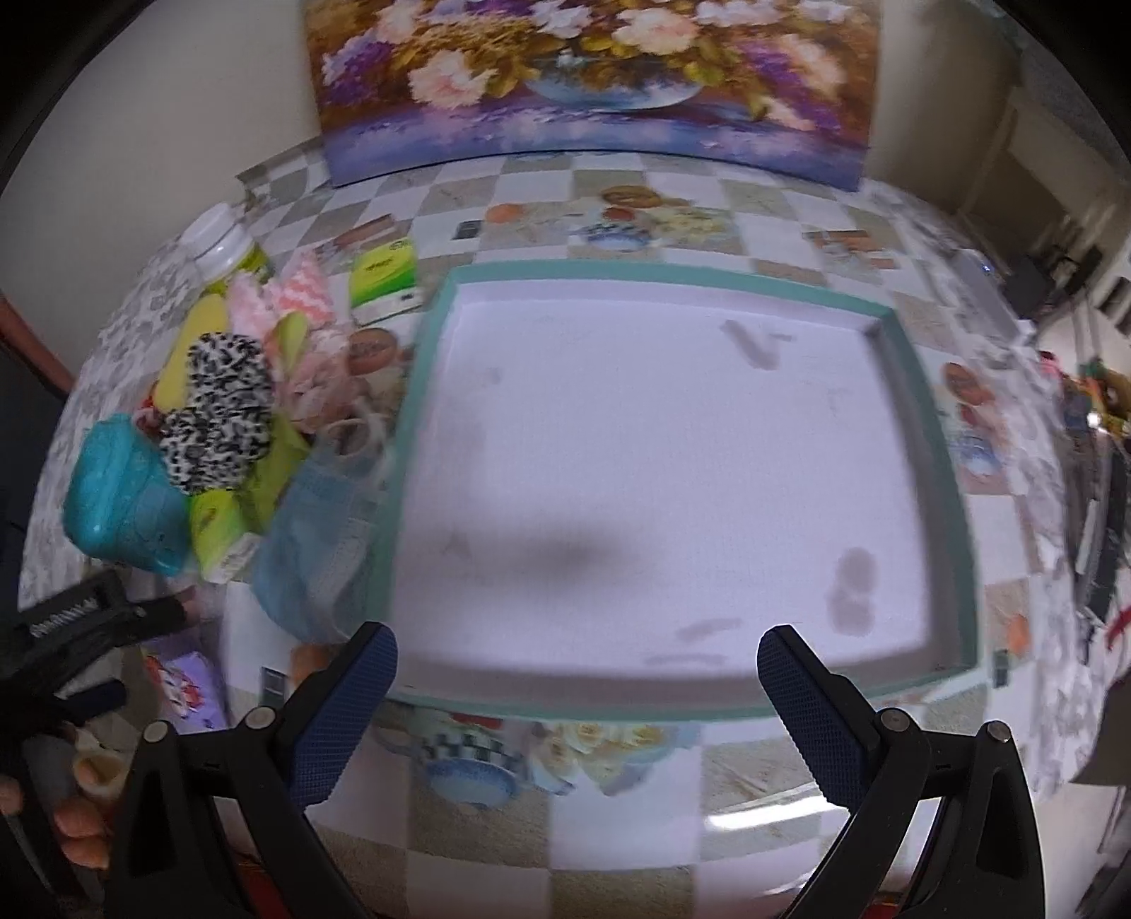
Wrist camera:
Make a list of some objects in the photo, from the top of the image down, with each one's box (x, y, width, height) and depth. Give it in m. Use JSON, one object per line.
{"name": "white tray", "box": [372, 262, 605, 458], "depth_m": 0.208}
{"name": "black and white scrunchie", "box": [160, 332, 114, 163], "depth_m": 0.170}

